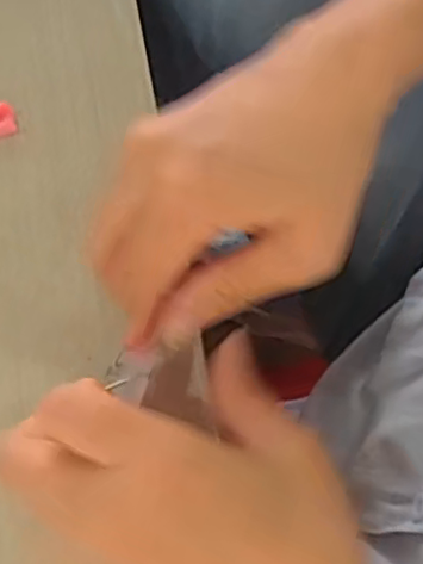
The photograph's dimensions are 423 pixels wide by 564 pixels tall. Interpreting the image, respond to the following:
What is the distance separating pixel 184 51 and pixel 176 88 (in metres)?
0.022

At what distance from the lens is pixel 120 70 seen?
0.335 m

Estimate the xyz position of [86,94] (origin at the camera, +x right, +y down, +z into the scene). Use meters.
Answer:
(-0.056, -0.084, 0.329)

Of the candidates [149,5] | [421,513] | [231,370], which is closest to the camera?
[231,370]

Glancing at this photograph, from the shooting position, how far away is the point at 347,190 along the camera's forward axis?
9.71 inches

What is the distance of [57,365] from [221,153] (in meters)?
0.116

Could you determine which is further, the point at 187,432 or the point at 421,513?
the point at 421,513

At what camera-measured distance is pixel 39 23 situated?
1.126 ft

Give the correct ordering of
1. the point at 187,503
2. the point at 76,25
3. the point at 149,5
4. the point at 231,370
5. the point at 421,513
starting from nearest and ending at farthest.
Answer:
the point at 187,503 < the point at 231,370 < the point at 421,513 < the point at 76,25 < the point at 149,5

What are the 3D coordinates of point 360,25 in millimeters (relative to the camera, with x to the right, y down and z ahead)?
(49, -86, 257)

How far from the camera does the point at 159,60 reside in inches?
16.10

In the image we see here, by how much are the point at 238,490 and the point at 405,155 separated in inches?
9.89

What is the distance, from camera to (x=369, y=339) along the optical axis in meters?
0.439

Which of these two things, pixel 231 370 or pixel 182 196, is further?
pixel 231 370

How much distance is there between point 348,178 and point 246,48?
0.171m

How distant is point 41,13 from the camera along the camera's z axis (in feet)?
1.131

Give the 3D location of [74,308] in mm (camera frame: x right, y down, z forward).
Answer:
(-56, 11, 299)

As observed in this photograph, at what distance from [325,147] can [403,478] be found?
0.508ft

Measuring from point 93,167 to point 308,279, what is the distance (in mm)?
117

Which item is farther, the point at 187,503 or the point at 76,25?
the point at 76,25

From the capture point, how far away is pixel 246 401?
0.264 m

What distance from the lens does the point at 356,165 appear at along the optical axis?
9.82 inches

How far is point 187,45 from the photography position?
1.301 feet
